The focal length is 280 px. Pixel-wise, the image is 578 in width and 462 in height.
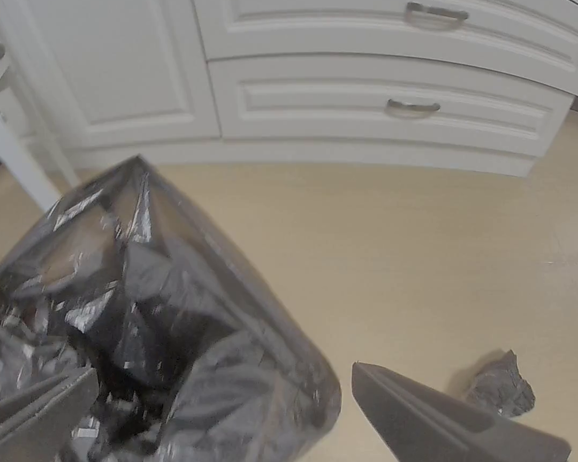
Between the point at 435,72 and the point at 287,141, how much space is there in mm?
331

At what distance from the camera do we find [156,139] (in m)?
0.59

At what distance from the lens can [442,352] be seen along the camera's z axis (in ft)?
1.34

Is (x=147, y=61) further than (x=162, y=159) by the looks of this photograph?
No

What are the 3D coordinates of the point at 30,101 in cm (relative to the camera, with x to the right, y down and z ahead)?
(-52.4, -28.3, 38.4)

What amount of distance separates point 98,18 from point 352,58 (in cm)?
46.8

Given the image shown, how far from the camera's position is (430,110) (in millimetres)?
522

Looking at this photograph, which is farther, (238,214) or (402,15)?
(238,214)

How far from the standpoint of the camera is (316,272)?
492mm

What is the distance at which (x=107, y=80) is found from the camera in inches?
17.94

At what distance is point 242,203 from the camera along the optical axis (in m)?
0.59

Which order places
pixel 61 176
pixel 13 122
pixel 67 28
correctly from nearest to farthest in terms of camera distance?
pixel 67 28 → pixel 13 122 → pixel 61 176

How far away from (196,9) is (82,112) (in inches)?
14.93

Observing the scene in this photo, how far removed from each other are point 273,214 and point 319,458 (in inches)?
16.94

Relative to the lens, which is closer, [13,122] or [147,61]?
[147,61]

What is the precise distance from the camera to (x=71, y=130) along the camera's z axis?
546 millimetres

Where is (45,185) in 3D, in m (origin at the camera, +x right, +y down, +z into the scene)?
(-0.284, -0.057, 0.244)

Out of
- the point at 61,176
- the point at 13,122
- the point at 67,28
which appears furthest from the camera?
the point at 61,176

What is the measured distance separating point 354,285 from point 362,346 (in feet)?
0.34

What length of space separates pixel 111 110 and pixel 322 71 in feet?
1.54

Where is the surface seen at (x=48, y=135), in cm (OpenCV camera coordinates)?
(-53.9, -23.0, 46.3)

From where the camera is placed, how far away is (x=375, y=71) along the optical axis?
472 millimetres

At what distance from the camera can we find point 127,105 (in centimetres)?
51.0
